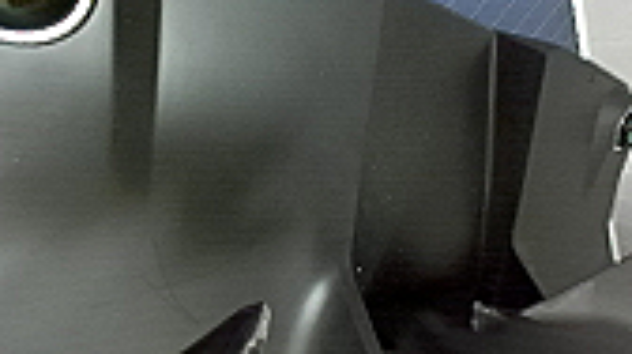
Which is closest to the camera between the point at column 28, row 58 and the point at column 246, row 167?
A) the point at column 246, row 167
B) the point at column 28, row 58
=> B
Which sits further from the lens, the point at column 408, row 186 or the point at column 573, row 24?
A) the point at column 408, row 186
B) the point at column 573, row 24
=> B
Find the depth of the point at column 35, row 35.
A) 46.4 centimeters
B) 5.9 centimeters
C) 23.3 centimeters
D) 11.7 centimeters
=> D
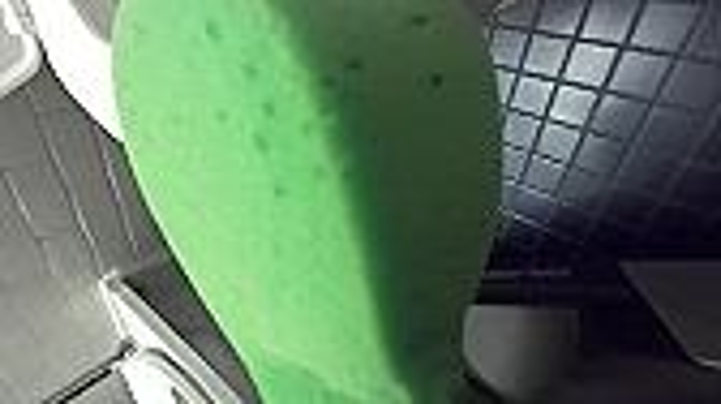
Which is closest to the camera between the point at column 701, row 101 and the point at column 75, row 290?
A) the point at column 701, row 101
B) the point at column 75, row 290
=> A
Which sits further from the lens, the point at column 572, row 113 or the point at column 130, row 311?
A) the point at column 130, row 311
B) the point at column 572, row 113
=> A
Find the depth of the point at column 109, row 152.
A) 77.2 centimeters
B) 18.1 centimeters
C) 8.8 centimeters
D) 37.4 centimeters
=> A
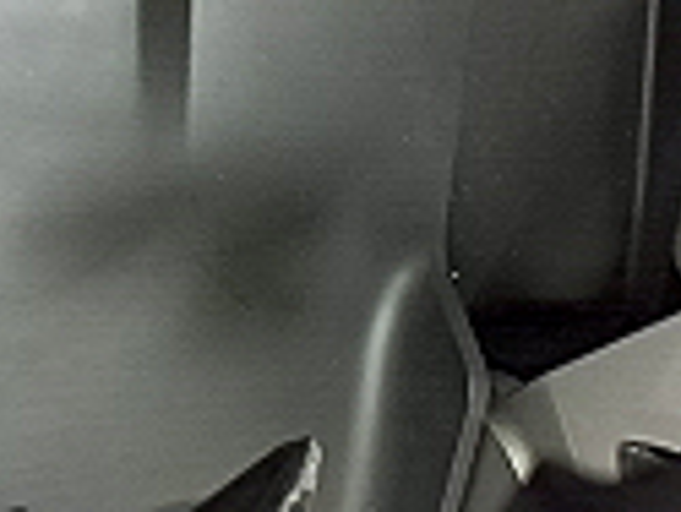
Which is closest to the camera between the point at column 258, row 220 and the point at column 634, row 144?
A) the point at column 258, row 220
B) the point at column 634, row 144
=> A
Which sits further from the lens, the point at column 525, row 29 or the point at column 117, row 449?
A) the point at column 525, row 29
B) the point at column 117, row 449
=> A
Find the depth of the point at column 236, row 242.
A) 36.6 centimeters
B) 20.0 centimeters
=> B
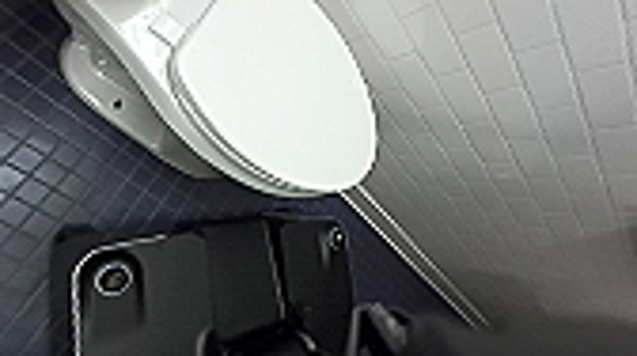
Which is closest to the camera between the point at column 115, row 289 and the point at column 221, row 232?
A) the point at column 221, row 232
B) the point at column 115, row 289
=> B
Which sits further from the lens, the point at column 600, row 179 or the point at column 612, row 96?
A) the point at column 612, row 96
B) the point at column 600, row 179
=> B
Find the depth of the point at column 494, row 81.
A) 67.7 centimeters
B) 127.9 centimeters
=> A
